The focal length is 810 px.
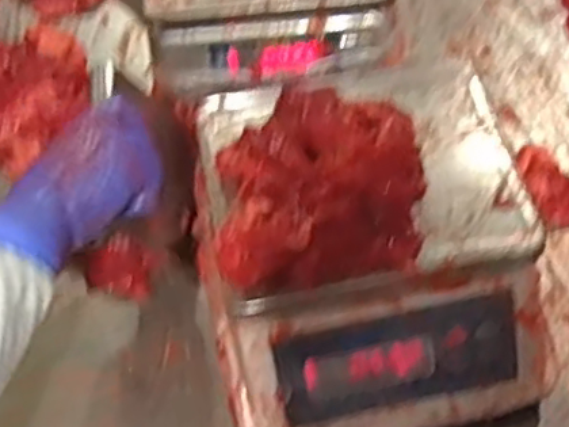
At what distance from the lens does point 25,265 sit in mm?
501

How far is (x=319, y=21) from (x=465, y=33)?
0.569 ft

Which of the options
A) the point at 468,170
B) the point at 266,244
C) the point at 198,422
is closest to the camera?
the point at 266,244

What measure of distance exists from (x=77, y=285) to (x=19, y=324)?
196mm

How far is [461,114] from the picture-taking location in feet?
1.88

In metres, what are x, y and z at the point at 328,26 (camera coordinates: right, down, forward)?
(0.040, -0.167, 0.716)

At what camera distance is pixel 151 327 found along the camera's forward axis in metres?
0.66

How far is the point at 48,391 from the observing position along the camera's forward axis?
642 mm

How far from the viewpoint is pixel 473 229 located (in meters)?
0.52

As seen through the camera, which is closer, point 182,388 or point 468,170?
point 468,170

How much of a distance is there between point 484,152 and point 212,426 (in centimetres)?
28.7

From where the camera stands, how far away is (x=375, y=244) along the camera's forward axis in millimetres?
495

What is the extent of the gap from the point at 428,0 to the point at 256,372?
0.47 m

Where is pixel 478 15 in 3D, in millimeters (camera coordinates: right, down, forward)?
(198, -202, 809)

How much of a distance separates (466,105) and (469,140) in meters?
0.04

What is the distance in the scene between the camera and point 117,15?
84.9cm

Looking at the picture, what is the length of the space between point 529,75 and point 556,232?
18.0 centimetres

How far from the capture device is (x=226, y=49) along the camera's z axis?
0.72m

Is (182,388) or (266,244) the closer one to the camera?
(266,244)

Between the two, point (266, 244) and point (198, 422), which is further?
point (198, 422)

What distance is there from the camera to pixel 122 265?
0.68 m

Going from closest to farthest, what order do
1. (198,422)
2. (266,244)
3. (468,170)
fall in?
(266,244) → (468,170) → (198,422)

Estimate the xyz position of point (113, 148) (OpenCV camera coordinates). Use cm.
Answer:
(-11.9, -4.6, 57.4)
